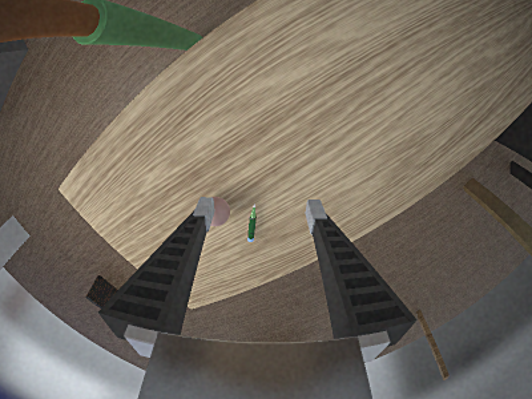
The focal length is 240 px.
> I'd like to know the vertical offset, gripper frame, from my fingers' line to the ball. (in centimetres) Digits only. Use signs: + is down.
15.6
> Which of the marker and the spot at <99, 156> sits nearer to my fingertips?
marker
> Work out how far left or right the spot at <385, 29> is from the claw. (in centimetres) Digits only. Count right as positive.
21.3
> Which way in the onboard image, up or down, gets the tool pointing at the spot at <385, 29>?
up
